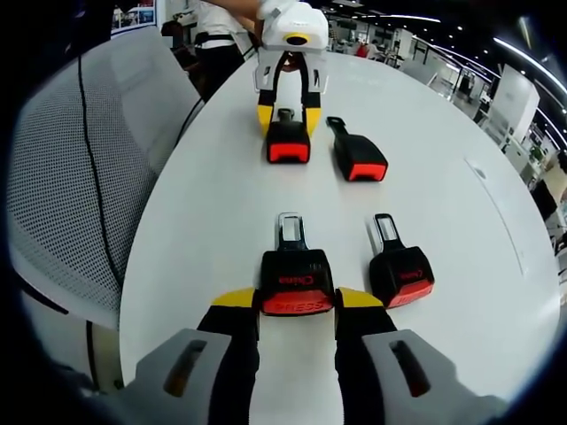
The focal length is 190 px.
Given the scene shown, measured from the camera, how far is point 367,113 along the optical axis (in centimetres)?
35.0

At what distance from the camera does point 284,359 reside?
108 mm

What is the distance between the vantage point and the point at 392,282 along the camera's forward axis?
0.121 metres

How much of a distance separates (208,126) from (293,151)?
19.2 cm

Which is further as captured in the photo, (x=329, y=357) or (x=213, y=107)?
(x=213, y=107)

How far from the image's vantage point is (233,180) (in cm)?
21.4

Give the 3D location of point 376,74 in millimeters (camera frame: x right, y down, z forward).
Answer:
(397, -619, 619)

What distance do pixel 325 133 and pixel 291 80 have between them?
0.323m

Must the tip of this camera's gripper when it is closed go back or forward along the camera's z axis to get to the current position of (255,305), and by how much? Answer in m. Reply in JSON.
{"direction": "back", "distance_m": 0.036}

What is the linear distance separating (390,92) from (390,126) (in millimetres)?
286

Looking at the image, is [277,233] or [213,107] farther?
[213,107]

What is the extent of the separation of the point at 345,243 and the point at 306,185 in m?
0.081

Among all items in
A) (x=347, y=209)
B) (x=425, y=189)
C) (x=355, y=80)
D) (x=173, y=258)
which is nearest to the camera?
(x=173, y=258)

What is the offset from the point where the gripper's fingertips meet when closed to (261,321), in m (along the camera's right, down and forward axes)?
(-0.026, 0.024, 0.001)

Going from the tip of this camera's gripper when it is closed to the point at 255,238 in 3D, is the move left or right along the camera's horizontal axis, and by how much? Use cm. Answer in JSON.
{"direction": "left", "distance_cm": 3.5}

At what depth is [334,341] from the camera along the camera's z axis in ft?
0.388

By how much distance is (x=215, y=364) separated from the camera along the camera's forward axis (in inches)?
1.73

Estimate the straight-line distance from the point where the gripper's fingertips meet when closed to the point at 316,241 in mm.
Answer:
61

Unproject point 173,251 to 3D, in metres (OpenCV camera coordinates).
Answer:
(-0.113, 0.039, 0.155)

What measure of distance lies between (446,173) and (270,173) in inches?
13.00

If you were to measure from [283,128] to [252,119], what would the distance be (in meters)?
0.121

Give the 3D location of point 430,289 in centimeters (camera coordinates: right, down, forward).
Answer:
(11.6, 6.5, 11.3)

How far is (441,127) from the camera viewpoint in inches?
15.36

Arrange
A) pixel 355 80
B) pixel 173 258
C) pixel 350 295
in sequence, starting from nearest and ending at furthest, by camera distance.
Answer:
pixel 350 295 < pixel 173 258 < pixel 355 80

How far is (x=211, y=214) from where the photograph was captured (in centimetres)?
18.4

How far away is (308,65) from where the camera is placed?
0.628ft
